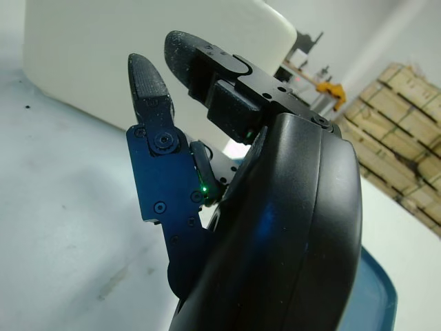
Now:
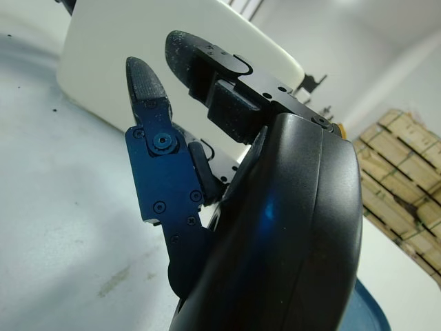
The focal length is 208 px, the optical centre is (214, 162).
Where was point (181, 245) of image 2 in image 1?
on the gripper
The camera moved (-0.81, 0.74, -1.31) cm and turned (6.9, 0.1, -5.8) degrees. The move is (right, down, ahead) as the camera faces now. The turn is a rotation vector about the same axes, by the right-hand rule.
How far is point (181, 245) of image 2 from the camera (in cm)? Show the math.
In image 1: it moves with the camera, so can't triangulate
Estimated depth ≈ 7.2 cm
